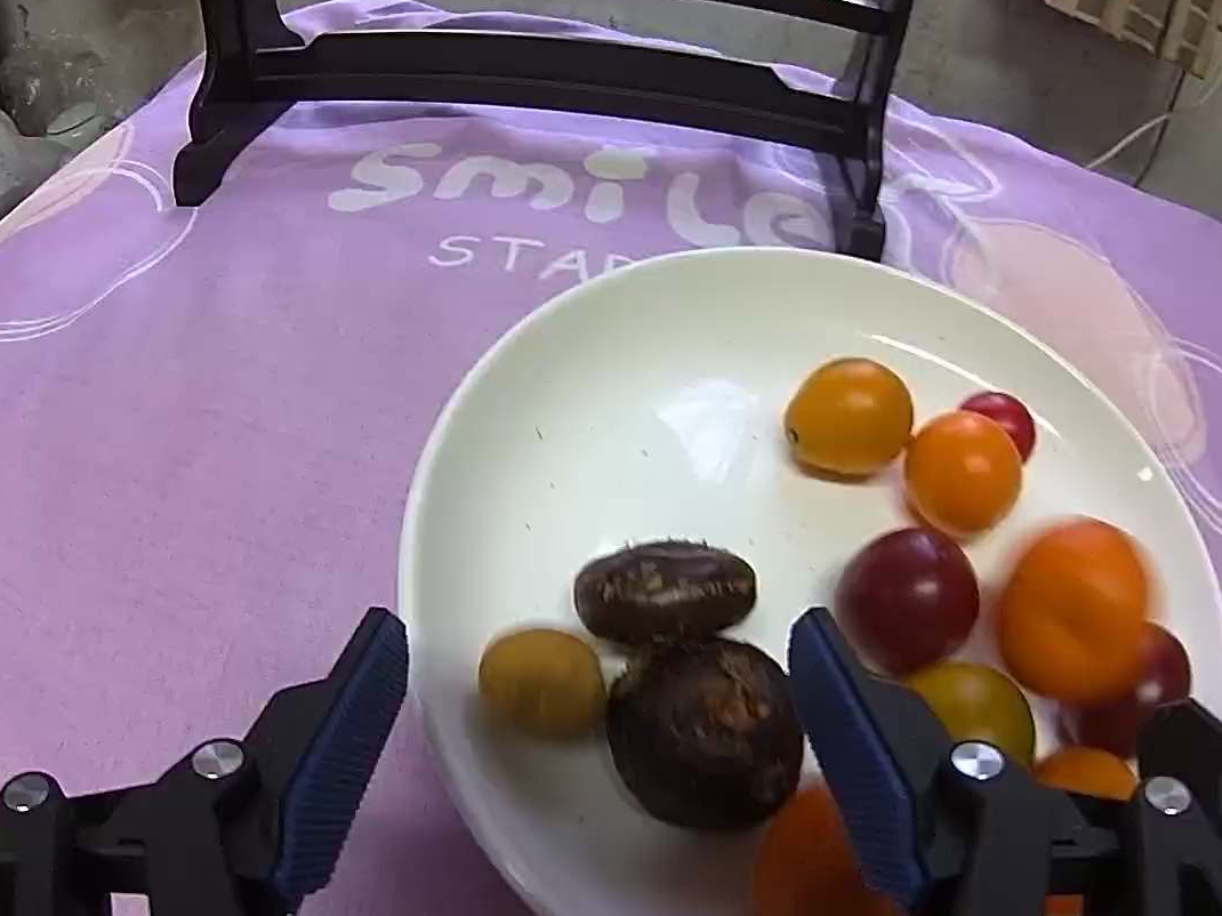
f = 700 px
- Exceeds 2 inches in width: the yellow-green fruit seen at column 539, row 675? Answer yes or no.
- no
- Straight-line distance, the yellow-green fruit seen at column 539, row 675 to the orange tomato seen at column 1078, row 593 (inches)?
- 5.2 inches
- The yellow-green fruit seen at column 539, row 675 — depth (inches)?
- 5.6 inches
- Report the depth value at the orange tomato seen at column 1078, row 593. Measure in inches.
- 5.6 inches
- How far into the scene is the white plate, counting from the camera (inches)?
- 8.8 inches
